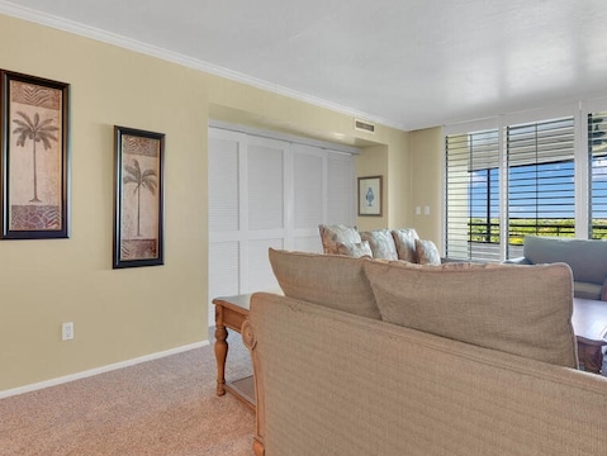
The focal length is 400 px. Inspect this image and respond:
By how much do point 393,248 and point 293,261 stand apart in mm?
2975

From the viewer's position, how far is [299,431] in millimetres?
1488

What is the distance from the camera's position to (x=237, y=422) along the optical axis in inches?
86.7

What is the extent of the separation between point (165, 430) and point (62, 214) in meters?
1.53

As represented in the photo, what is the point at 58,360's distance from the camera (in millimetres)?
2725

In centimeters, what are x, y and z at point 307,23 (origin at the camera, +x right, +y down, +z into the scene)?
(3, -138, 266)

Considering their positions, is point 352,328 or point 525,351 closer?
point 525,351

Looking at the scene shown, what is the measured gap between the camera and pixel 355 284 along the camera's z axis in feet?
4.47

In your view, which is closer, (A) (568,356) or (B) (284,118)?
(A) (568,356)

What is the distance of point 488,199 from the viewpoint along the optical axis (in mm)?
5183

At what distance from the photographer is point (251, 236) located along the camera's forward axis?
4604mm

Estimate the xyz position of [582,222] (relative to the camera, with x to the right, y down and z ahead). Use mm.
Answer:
(3004, -67, 4391)

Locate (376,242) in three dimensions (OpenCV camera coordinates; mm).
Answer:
(769, 147, 4250)

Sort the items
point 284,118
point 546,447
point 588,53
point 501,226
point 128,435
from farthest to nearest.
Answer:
point 501,226, point 284,118, point 588,53, point 128,435, point 546,447

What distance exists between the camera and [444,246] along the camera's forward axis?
5.63m

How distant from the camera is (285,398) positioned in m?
1.54

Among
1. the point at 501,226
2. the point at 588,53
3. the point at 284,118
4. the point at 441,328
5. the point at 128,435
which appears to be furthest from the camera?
the point at 501,226

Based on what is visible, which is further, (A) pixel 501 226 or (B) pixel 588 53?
(A) pixel 501 226

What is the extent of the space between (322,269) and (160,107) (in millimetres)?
2354

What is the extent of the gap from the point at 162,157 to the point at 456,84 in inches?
112

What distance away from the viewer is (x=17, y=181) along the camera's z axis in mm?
2472

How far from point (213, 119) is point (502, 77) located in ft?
9.21

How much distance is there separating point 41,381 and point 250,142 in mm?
2937
